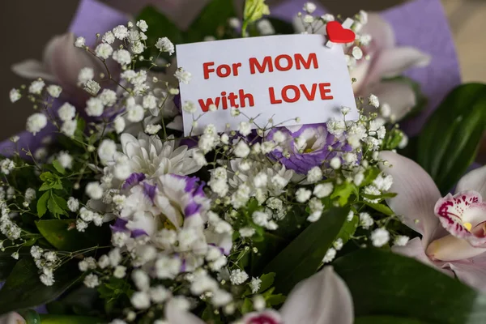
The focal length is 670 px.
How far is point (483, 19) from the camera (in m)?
0.566
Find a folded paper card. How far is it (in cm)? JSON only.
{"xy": [264, 82], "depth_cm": 37.5}
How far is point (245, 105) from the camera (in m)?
0.369
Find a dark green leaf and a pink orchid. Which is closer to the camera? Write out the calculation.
Dark green leaf: pixel (306, 250), depth ≈ 34.7 cm
Pink orchid: pixel (61, 66), depth ≈ 44.1 cm
Depths: 34.7 < 44.1
Closer to the camera: dark green leaf
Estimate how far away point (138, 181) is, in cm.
34.5
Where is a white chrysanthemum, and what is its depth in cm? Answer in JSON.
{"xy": [157, 155], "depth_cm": 36.1}
